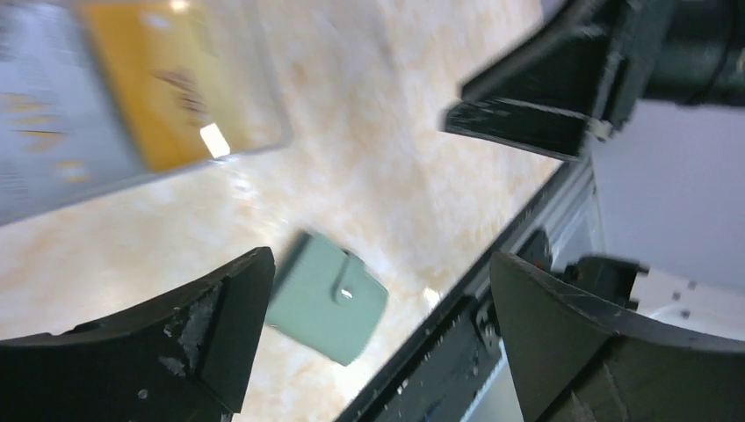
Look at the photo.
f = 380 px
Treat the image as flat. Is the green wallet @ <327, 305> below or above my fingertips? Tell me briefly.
The green wallet @ <327, 305> appears below the fingertips in the image.

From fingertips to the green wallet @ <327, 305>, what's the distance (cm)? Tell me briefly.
Close to 17.6 cm.

